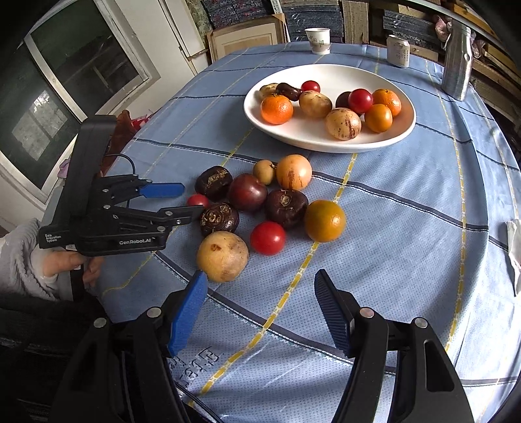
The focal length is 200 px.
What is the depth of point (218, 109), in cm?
34.9
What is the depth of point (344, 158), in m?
0.217
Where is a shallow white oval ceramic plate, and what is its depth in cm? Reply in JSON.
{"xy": [301, 131], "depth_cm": 24.3}
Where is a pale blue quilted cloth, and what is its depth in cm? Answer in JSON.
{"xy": [427, 203], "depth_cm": 16.3}
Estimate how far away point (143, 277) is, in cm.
19.6
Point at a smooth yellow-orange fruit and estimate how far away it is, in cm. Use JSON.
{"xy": [324, 218], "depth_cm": 15.7}
